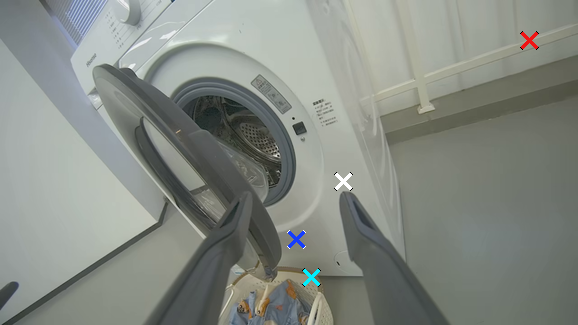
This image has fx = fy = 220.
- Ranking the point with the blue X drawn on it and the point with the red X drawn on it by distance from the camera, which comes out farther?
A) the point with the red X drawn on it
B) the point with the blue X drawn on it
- A) the point with the red X drawn on it
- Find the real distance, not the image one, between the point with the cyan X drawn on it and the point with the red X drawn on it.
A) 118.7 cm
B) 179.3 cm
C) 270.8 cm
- A) 118.7 cm
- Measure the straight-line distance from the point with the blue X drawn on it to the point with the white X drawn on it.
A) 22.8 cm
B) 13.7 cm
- A) 22.8 cm
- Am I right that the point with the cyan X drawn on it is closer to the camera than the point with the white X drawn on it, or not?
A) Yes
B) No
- B) No
